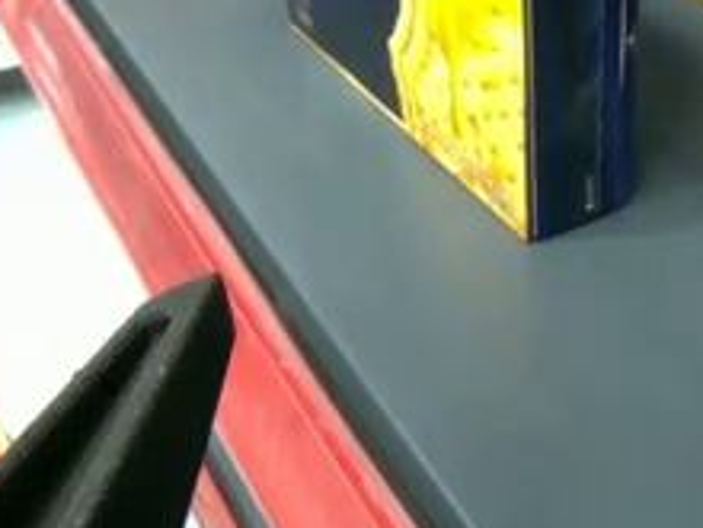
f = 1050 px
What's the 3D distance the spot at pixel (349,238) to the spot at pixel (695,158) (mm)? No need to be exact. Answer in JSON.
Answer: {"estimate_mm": 113}
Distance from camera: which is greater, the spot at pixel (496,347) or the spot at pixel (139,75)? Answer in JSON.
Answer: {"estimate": "spot at pixel (139,75)"}
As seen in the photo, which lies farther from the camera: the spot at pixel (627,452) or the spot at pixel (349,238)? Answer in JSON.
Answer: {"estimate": "spot at pixel (349,238)"}
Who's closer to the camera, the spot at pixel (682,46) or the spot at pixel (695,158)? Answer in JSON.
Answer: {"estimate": "spot at pixel (695,158)"}
